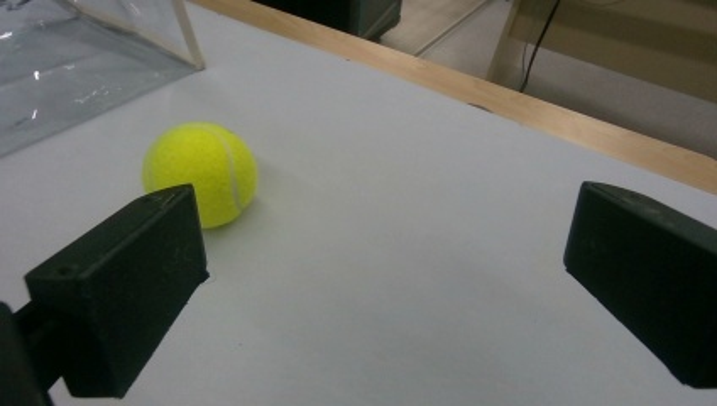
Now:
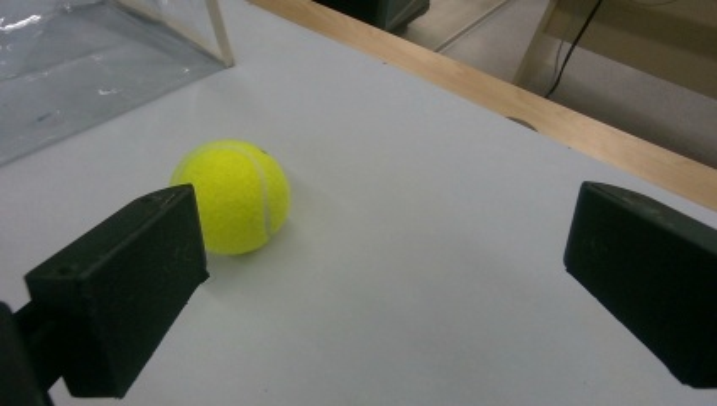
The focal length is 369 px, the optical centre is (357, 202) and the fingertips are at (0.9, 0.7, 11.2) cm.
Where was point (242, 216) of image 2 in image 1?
[211, 187]
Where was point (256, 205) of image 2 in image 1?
[224, 176]
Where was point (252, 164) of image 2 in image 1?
[219, 141]
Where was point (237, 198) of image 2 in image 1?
[206, 170]
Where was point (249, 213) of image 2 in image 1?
[217, 184]
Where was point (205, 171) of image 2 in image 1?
[175, 147]
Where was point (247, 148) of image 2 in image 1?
[214, 127]
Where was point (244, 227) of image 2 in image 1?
[213, 197]
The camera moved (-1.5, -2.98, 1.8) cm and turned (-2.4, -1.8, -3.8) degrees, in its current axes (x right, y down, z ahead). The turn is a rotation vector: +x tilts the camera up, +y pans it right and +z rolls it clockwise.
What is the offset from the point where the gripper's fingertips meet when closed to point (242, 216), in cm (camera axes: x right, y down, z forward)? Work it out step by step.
In image 1: (211, 187)
Lens distortion: small
Corrected for the turn = (211, 187) rotated by (2.4, 1.8, 3.8) degrees = (226, 163)
Parallax in y = 163 − 216 = -53 px
Pixels from centre = 163 − 202 = -39 px
Depth = (focal length × move down − pixels from centre × move ahead) / parallax = (369 × (-2.98) − (-39) × 1.8) / (-53) = (-1099.62 − (-70.2)) / (-53) = -1029.42 / (-53) = 19.4 cm
Right of the camera = (x − centre x) × depth / focal length = (242 − 357) × 19.4 / 369 = -6.0 cm
Down from the camera = (y − centre y) × depth / focal length = (216 − 202) × 19.4 / 369 = 0.7 cm
Offset = (right, down, depth) − fingertips = (-6.0, 0.7, 19.4) − (0.9, 0.7, 11.2) = (-6.9, 0.0, 8.2) cm
Between the fingers? no
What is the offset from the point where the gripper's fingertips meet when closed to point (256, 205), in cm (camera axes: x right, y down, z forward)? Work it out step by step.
In image 1: (224, 176)
Lens distortion: small
Corrected for the turn = (224, 176) rotated by (2.4, 1.8, 3.8) degrees = (239, 152)
Parallax in y = 152 − 205 = -53 px
Pixels from centre = 152 − 202 = -50 px
Depth = (focal length × move down − pixels from centre × move ahead) / parallax = (369 × (-2.98) − (-50) × 1.8) / (-53) = (-1099.62 − (-90)) / (-53) = -1009.62 / (-53) = 19.0 cm
Right of the camera = (x − centre x) × depth / focal length = (256 − 357) × 19.0 / 369 = -5.2 cm
Down from the camera = (y − centre y) × depth / focal length = (205 − 202) × 19.0 / 369 = 0.2 cm
Offset = (right, down, depth) − fingertips = (-5.2, 0.2, 19.0) − (0.9, 0.7, 11.2) = (-6.1, -0.5, 7.8) cm
Between the fingers? no
